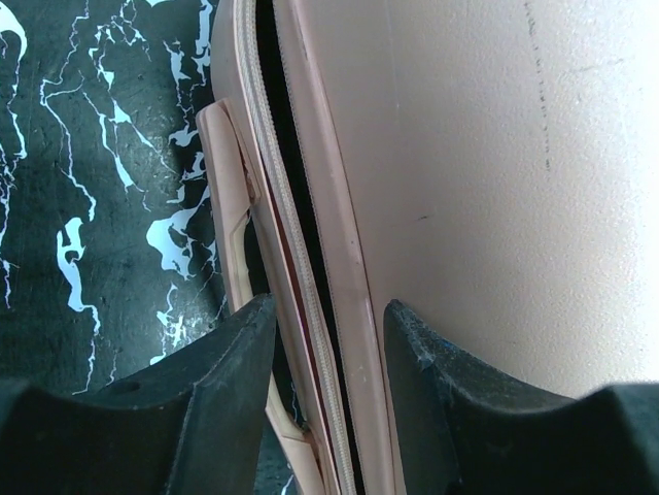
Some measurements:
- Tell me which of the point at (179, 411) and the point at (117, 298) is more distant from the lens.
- That would be the point at (117, 298).
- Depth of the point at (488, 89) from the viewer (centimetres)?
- I'd estimate 10.9 cm.
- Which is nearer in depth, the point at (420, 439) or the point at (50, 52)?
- Pretty sure it's the point at (420, 439).
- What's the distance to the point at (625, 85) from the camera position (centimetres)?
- That's 9.8 cm.
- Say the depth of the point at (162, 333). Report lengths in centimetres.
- Its depth is about 27.0 cm.
